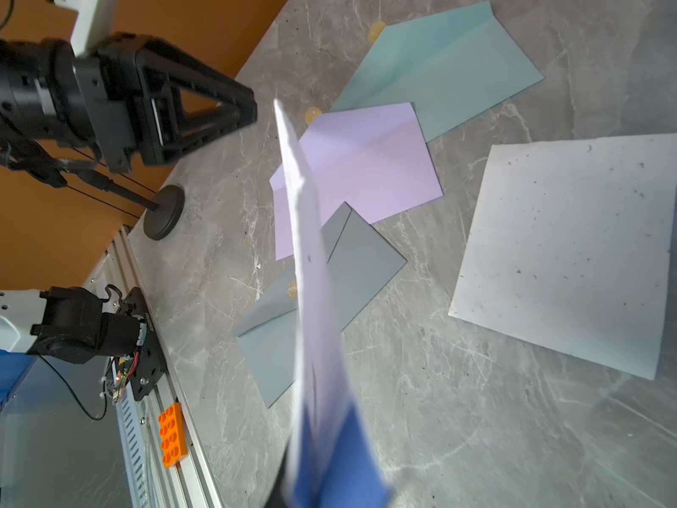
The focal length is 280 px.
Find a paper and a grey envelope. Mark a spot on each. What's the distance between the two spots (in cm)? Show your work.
Paper: pixel (566, 263), depth ≈ 22.8 cm
Grey envelope: pixel (366, 261), depth ≈ 32.0 cm
Difference across the image ≈ 14.6 cm
Depth difference = 32.0 − 22.8 = 9.2 cm
Straight-line distance = √(difference across the image² + depth difference²) = √(14.6² + 9.2²) = 17.3 cm
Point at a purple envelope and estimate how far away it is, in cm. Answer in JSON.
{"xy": [363, 147], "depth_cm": 37.6}
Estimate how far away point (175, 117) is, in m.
0.21
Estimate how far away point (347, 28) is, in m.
0.49
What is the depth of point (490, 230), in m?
0.27
